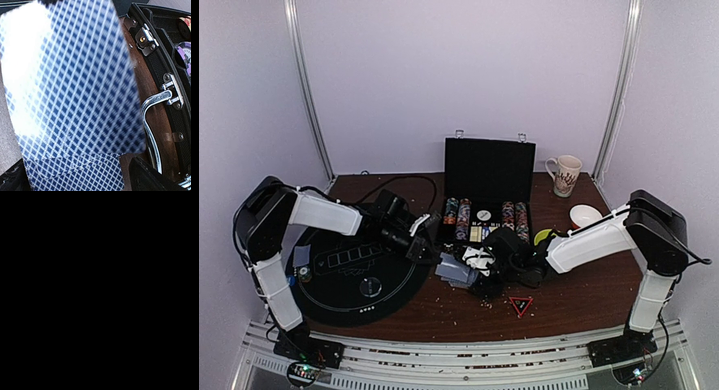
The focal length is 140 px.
Query: Is the deck near 80,177 less than 0.009 m from where the fingers end? Return JSON.
Result: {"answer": false}
